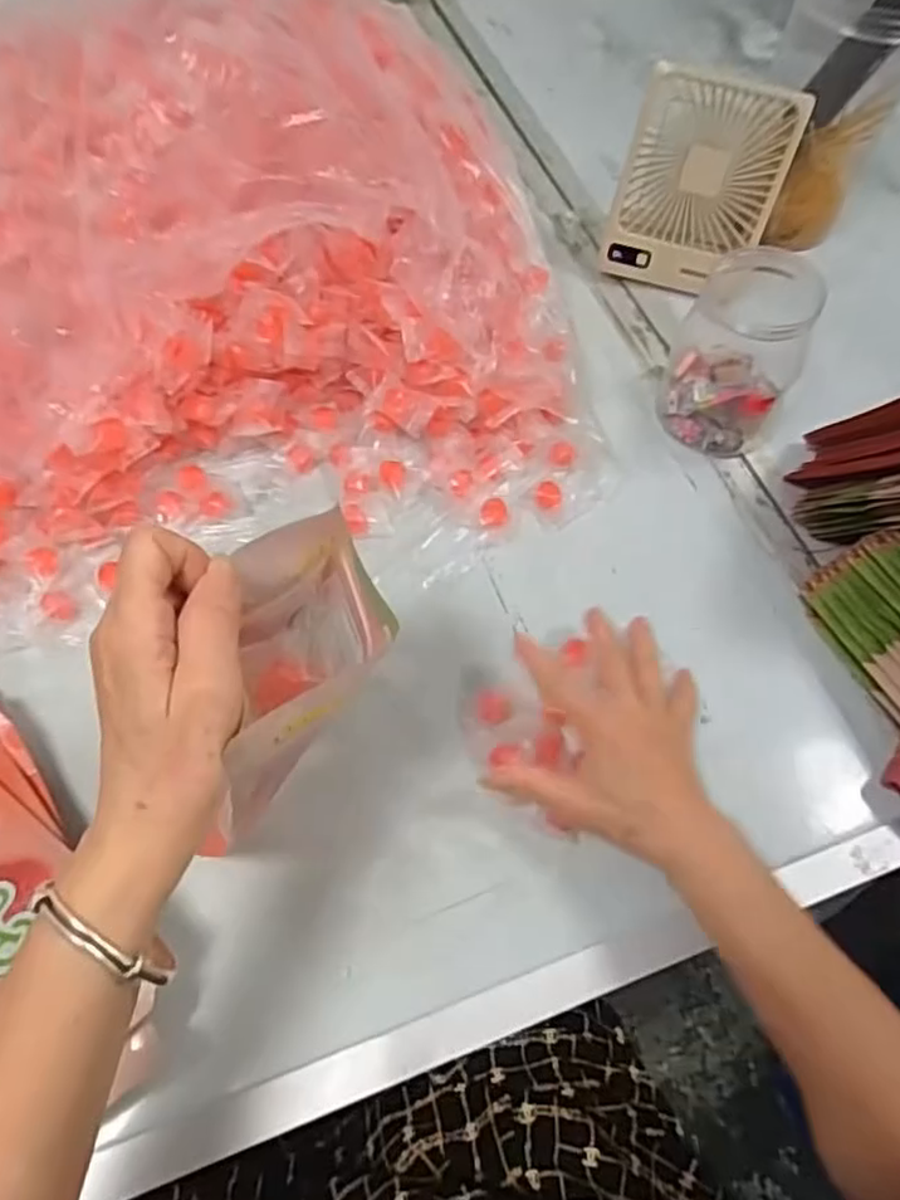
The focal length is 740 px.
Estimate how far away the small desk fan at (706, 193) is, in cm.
66.0
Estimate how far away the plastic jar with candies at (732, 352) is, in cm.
57.9
